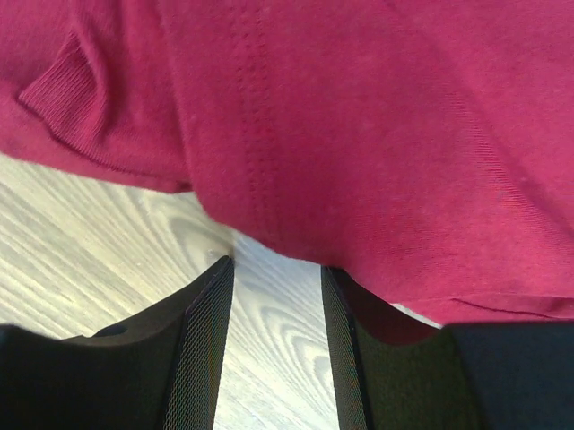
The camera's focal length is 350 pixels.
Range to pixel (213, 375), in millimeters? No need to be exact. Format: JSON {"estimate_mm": 111}
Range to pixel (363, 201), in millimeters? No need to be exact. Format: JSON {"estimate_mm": 125}
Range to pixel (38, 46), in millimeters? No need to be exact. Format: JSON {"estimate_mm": 103}
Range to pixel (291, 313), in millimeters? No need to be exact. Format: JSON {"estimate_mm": 171}
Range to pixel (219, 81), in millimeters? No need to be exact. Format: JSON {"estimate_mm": 105}
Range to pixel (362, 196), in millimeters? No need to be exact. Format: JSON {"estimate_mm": 124}
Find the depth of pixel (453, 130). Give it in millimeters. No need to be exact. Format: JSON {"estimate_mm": 114}
